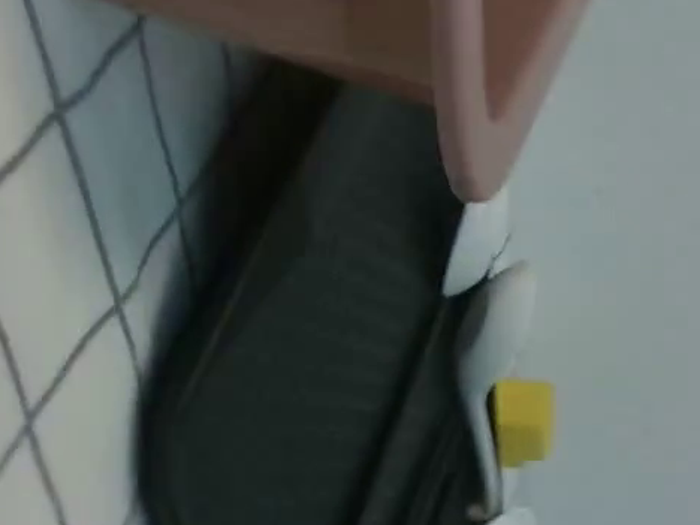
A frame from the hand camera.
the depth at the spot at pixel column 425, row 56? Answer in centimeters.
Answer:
22
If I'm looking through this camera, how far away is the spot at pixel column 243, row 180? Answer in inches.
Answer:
14
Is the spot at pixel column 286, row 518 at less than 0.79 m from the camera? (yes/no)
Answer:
Yes
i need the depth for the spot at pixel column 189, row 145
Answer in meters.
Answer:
0.33
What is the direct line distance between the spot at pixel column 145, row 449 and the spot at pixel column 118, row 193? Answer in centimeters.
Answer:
6
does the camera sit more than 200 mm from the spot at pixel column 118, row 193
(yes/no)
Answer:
Yes
